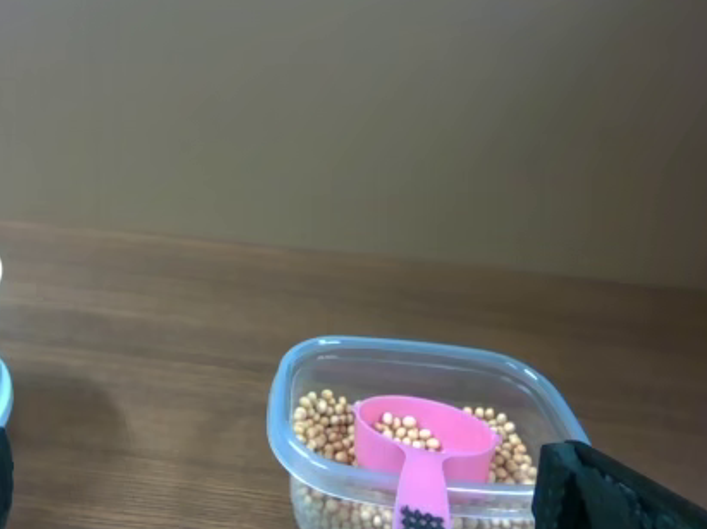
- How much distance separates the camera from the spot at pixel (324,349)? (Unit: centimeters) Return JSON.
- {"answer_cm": 33.6}
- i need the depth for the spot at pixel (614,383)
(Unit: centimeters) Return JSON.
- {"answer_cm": 48.6}
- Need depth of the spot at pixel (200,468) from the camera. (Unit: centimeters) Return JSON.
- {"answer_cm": 32.8}
